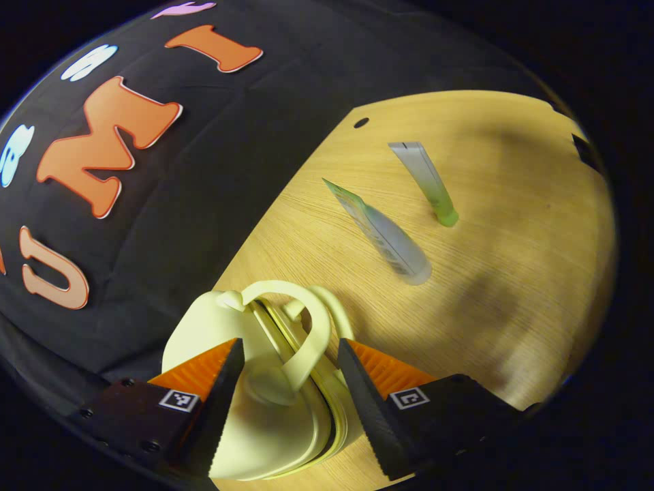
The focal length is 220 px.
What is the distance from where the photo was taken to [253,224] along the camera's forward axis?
61.0cm

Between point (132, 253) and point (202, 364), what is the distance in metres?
0.536

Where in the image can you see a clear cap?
(417,270)

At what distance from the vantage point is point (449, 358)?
0.161 meters

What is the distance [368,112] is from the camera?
57.5cm

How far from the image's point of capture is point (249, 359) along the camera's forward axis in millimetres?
135

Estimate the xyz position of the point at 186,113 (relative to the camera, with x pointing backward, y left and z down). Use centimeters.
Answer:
(-36.6, 33.0, -38.7)

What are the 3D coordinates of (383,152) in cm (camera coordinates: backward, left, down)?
(-41.7, -12.9, -22.2)

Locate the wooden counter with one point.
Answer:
(520, 286)

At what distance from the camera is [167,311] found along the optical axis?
1.646ft

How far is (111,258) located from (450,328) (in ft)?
2.321

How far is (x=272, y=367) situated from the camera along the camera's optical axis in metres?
0.136

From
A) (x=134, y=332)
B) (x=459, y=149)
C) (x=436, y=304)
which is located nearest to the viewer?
(x=436, y=304)

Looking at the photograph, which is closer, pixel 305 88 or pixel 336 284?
pixel 336 284

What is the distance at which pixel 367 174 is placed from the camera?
1.371 feet

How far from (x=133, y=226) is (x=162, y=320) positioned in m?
0.345

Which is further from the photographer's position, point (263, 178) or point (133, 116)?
point (263, 178)

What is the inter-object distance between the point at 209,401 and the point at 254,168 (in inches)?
23.75

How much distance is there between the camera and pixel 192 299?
55.5cm

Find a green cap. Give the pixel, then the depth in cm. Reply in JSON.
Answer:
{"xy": [447, 218], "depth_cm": 22.9}
